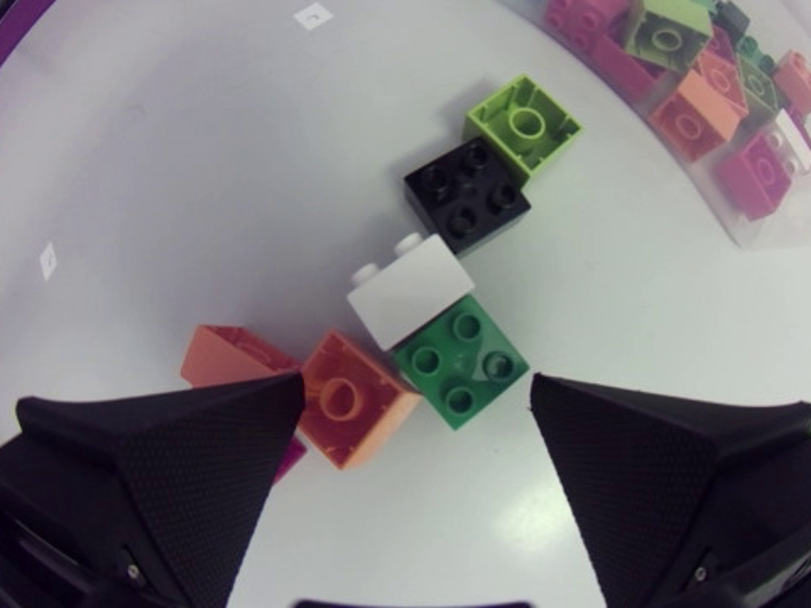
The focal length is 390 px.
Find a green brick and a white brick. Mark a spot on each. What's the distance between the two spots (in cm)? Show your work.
Green brick: at (463, 358), depth ≈ 11.5 cm
White brick: at (411, 289), depth ≈ 10.7 cm
Difference in the image plane ≈ 2.6 cm
Depth difference = 11.5 - 10.7 = 0.8 cm
Distance = sqrt(difference in the image plane^2 + depth difference^2) = sqrt(2.6^2 + 0.8^2) = 2.7 cm
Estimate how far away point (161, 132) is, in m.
0.147
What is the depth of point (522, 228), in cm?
14.1
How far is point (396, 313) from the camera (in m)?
0.106
